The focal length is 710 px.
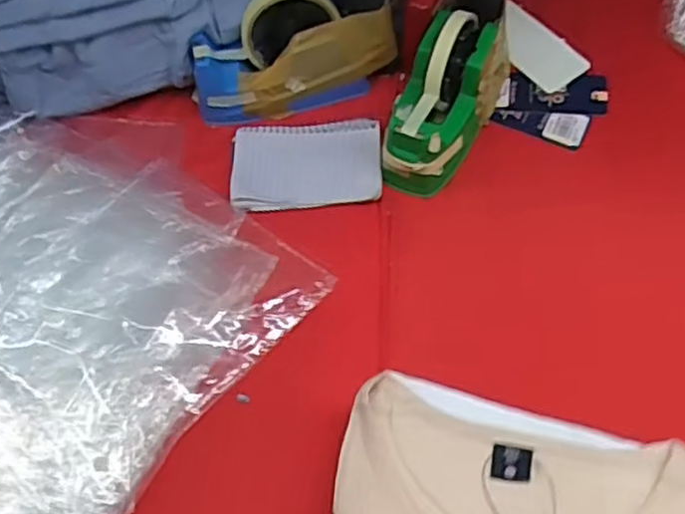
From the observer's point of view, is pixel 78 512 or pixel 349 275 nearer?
pixel 78 512

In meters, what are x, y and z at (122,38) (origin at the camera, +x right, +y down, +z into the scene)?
(-0.198, -0.197, 0.628)

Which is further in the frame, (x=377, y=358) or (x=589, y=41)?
(x=589, y=41)

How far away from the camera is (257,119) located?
66.6 centimetres

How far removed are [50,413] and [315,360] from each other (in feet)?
0.678

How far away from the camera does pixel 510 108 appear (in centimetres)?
65.6

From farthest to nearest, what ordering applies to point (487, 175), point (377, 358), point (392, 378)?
point (487, 175), point (377, 358), point (392, 378)

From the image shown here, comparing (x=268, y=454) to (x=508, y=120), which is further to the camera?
(x=508, y=120)

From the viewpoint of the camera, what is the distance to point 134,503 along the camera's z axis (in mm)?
504

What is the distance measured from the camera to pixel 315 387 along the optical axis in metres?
0.554

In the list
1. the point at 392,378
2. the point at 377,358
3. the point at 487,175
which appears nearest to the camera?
the point at 392,378

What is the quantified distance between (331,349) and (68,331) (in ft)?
0.704

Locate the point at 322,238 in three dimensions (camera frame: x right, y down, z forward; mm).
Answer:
(-18, -16, 609)

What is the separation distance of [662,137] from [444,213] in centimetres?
20.9

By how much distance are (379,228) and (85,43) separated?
1.026 ft

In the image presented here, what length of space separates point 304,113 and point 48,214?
249mm

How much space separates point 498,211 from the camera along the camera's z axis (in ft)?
2.054

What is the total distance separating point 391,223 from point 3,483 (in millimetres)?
363

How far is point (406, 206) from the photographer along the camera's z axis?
2.014 ft

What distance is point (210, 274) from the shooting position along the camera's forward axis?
23.39 inches

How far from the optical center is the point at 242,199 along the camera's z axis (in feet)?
2.056

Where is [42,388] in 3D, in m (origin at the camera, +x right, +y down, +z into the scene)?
(-0.234, 0.103, 0.545)

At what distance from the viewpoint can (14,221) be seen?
0.616m
